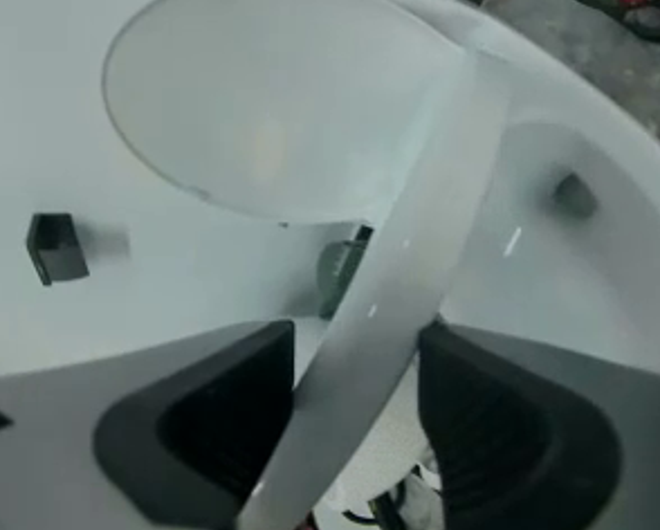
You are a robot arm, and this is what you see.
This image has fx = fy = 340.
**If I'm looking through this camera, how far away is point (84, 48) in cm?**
Roughly 49.0 centimetres

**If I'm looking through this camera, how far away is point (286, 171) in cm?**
Roughly 47.5 centimetres

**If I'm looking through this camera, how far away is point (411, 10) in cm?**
Roughly 30.9 centimetres

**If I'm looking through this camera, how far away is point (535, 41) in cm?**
Roughly 59.2 centimetres

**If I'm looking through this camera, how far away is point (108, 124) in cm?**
Roughly 64.3 centimetres

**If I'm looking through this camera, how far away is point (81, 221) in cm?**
Roughly 82.4 centimetres

